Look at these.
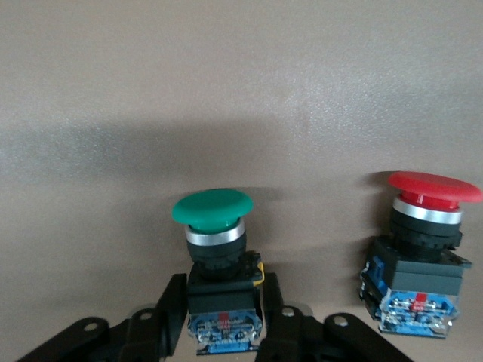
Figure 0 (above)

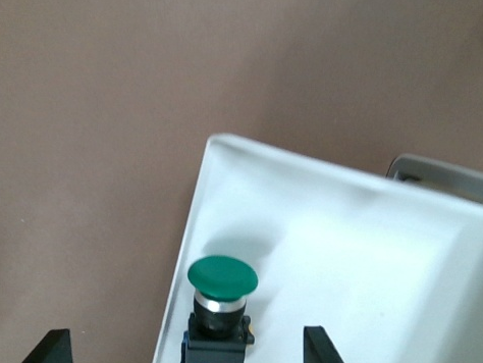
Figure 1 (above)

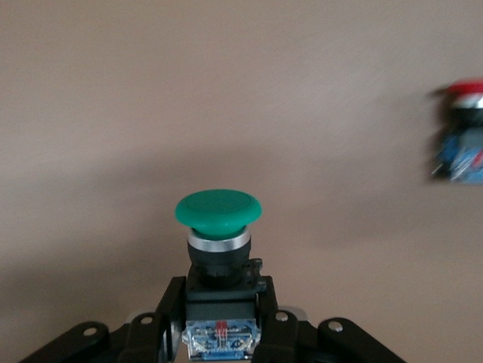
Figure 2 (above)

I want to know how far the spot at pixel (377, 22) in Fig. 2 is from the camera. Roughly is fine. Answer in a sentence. The camera is separated from the spot at pixel (377, 22) in Fig. 2 by 243mm.
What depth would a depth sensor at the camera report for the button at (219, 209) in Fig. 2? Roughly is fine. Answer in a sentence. The button at (219, 209) in Fig. 2 lies at roughly 135mm from the camera.
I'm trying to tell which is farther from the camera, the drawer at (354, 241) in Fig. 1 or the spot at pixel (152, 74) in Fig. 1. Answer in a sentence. Between the drawer at (354, 241) in Fig. 1 and the spot at pixel (152, 74) in Fig. 1, the more distant from the lens is the spot at pixel (152, 74) in Fig. 1.
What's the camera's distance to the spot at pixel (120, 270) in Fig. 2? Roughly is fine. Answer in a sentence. The estimated depth of the spot at pixel (120, 270) in Fig. 2 from the camera is 280mm.
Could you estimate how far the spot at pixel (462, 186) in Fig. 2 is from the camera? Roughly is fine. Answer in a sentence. From where the picture was taken, the spot at pixel (462, 186) in Fig. 2 is about 263mm away.
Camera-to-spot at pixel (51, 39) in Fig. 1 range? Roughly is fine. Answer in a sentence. The distance between the lens and the spot at pixel (51, 39) in Fig. 1 is 271mm.
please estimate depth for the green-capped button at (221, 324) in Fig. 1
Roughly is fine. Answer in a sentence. The camera is separated from the green-capped button at (221, 324) in Fig. 1 by 198mm.
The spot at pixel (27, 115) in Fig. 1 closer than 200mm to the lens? No
